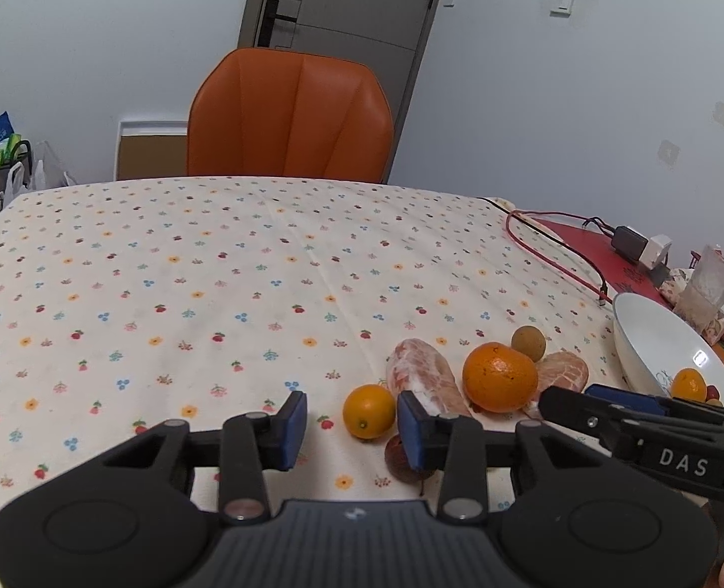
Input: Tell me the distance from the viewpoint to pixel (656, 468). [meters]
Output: About 0.11 meters
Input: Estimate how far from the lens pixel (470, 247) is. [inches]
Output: About 15 inches
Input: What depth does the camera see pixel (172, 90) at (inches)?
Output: About 53 inches
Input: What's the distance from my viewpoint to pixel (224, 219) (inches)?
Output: About 12 inches
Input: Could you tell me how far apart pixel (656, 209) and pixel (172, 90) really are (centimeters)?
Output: About 185 centimeters
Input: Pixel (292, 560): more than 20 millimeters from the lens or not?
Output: Yep
